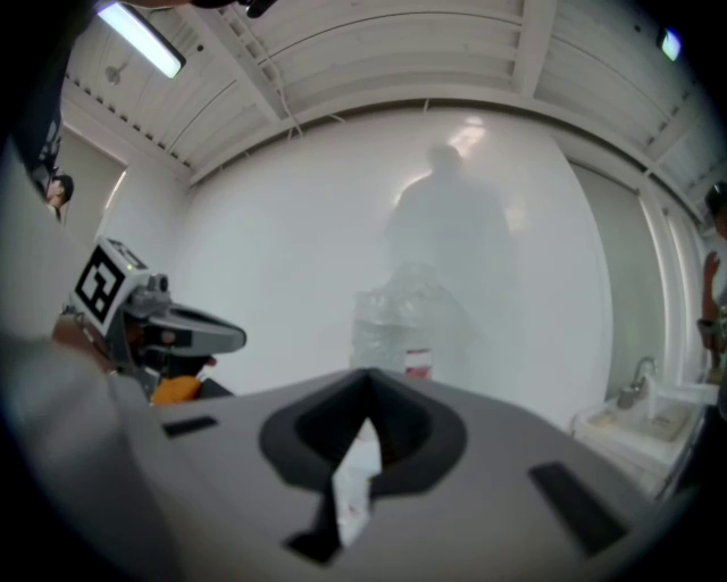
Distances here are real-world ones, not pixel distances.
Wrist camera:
[request] How far apart, point to point, are pixel (326,290) and pixel (478,356)?
[reply] Approx. 67.8 cm
[request] How far away does pixel (242,351) sit from the point where this was shot?
[reply] Approx. 83.2 cm
[request] Are the camera and pixel (228,216) separated by more than 82 cm?
[reply] Yes
[request] How far is pixel (326,290) from me, looking through this camera?
[reply] Approx. 76.0 cm
